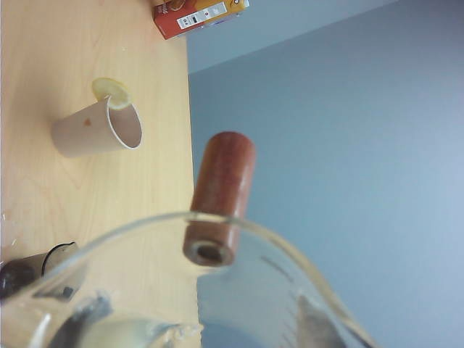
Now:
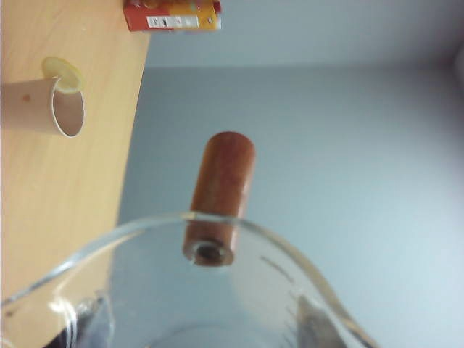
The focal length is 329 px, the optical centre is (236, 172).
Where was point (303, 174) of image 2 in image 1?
[375, 132]
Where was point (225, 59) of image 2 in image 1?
[264, 38]
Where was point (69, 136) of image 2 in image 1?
[133, 148]
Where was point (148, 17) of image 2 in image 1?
[178, 20]
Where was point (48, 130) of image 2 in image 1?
[114, 147]
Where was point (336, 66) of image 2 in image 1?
[384, 7]
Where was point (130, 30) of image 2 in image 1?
[166, 37]
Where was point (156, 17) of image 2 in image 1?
[185, 17]
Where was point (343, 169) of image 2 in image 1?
[419, 115]
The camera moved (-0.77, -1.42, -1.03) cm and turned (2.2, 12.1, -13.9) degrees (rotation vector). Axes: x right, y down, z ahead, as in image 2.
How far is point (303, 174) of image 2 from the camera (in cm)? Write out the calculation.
Same point in image 1: (375, 132)
Lens distortion: small
With the camera's turn undone = (375, 132) rotated by (-2.2, -12.1, 13.9) degrees = (303, 171)
Parallax in y = 171 - 174 = -3 px, too small to triangulate
Estimated depth ~ 194.0 cm
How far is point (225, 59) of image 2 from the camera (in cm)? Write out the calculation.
Same point in image 1: (264, 38)
Lens distortion: small
With the camera's turn undone = (264, 38) rotated by (-2.2, -12.1, 13.9) degrees = (224, 55)
Parallax in y = 55 - 59 = -4 px, too small to triangulate
Estimated depth ~ 239.7 cm
